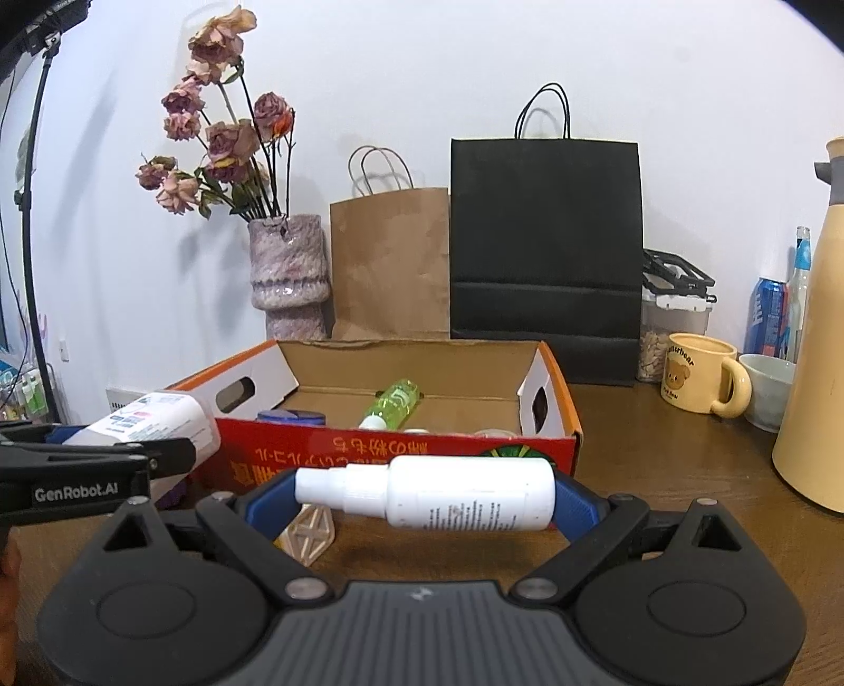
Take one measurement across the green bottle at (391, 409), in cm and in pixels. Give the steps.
Real span: about 3.3 cm
Edge pixels: (378, 398), (404, 420)
Apparent span = sqrt((404 - 378)^2 + (420 - 398)^2) = 34 px
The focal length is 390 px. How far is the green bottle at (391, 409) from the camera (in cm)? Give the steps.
Depth = focal length * real span / apparent span = 390 * 3.3 / 34 = 37.9 cm
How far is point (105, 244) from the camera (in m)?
0.833
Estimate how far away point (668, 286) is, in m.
0.439
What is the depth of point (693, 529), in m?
0.067
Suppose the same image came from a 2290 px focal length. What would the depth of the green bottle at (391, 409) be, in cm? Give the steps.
Depth = focal length * real span / apparent span = 2290 * 3.3 / 34 = 222.3 cm
